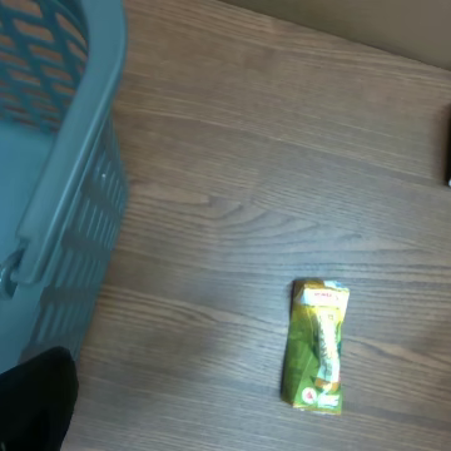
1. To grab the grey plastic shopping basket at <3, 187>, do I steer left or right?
Left
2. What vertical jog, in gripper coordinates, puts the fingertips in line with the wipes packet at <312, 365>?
24.2 centimeters down
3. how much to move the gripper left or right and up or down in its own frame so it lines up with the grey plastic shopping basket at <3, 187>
29.3 centimeters to the left and 7.7 centimeters down
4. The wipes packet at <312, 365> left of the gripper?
Nope
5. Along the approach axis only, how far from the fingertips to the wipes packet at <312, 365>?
About 24.4 centimeters
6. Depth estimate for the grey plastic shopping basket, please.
About 42.3 centimeters
